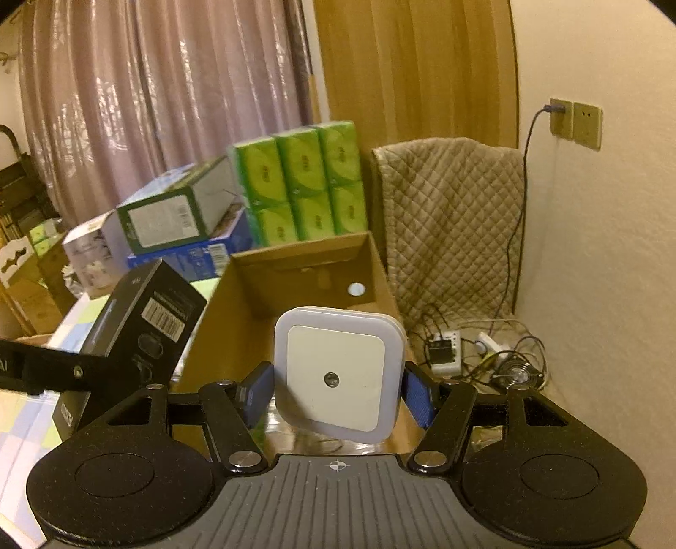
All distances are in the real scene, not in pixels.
How far is the spot at <286, 39> from the spot at <298, 174>? ~1069 millimetres
Could you estimate how far the spot at <470, 47> is from the camera? ~545 millimetres
For the spot at <298, 174> and the spot at <327, 315>, how much farther from the camera is the first? ~455 millimetres
Range to the spot at <440, 230>? ~755 millimetres
In three-dimensional space, how far apart are the spot at <111, 98> and the spot at <440, 230>? ~1745 millimetres
Which is nearest the camera out of the spot at <286, 39> and the spot at <389, 29>? The spot at <389, 29>
I'd like the distance from the camera to the spot at <111, 98>. ~1121 millimetres
In the actual world, the spot at <470, 47> is how far from the spot at <389, 29>? ~205 millimetres
